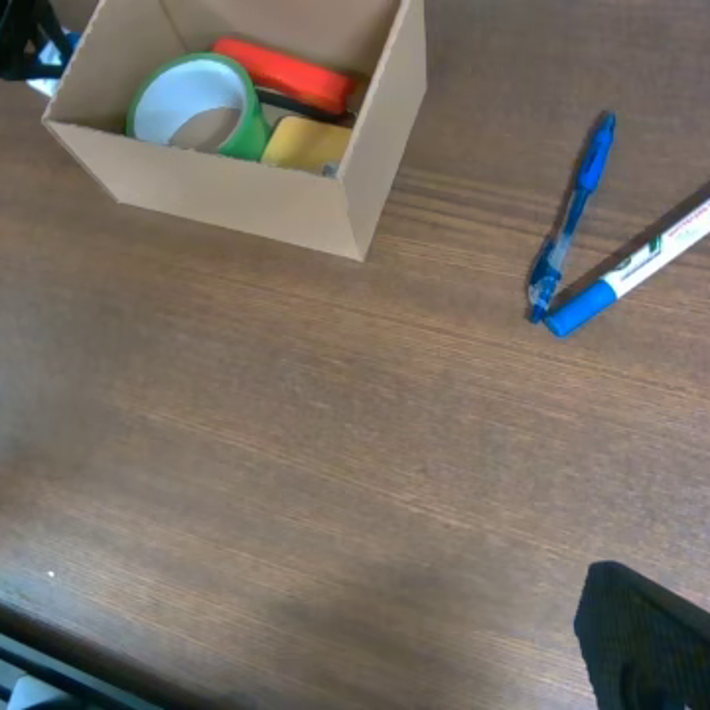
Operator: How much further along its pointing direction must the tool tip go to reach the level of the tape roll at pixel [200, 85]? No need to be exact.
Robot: 41 cm
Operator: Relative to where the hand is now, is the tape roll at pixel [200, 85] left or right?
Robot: left
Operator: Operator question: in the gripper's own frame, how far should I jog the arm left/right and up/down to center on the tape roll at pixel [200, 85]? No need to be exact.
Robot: 6 cm to the left and 6 cm up
